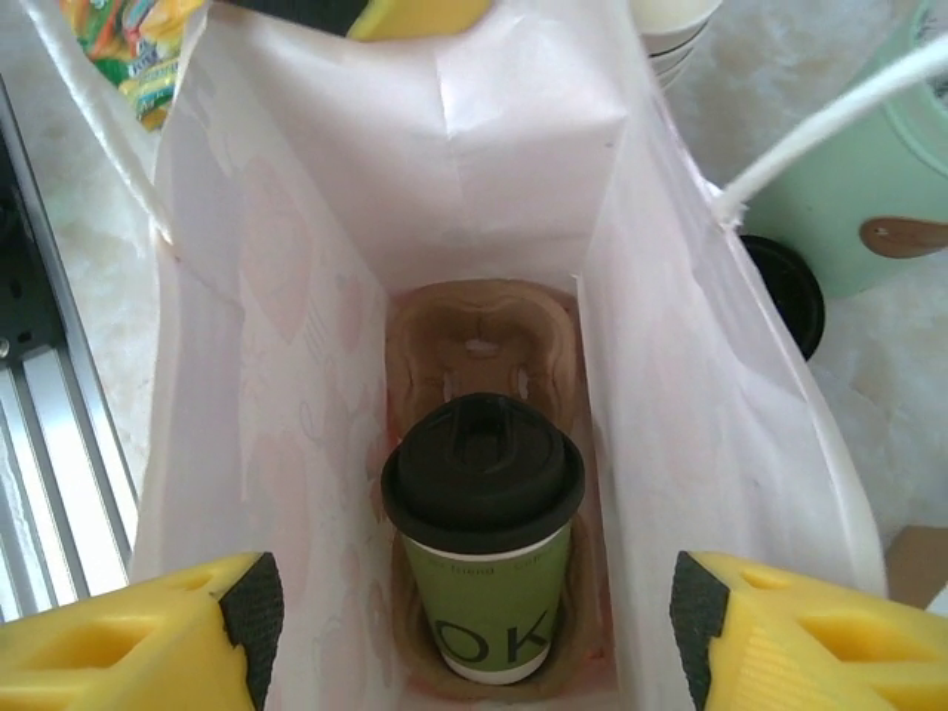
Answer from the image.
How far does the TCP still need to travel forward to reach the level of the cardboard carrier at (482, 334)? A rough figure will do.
It's 23 cm.
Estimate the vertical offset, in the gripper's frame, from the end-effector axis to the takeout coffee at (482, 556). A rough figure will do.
You'd move 9 cm down.
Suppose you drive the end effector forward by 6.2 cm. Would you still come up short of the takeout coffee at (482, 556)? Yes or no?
yes
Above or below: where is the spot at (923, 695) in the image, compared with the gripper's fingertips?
In the image, the spot at (923, 695) is below the gripper's fingertips.
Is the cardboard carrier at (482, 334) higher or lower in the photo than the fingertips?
The cardboard carrier at (482, 334) is higher in the photo.
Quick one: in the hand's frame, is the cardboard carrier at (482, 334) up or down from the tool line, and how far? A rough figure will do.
You'd move 6 cm down.
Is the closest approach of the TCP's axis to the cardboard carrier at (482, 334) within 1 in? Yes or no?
no
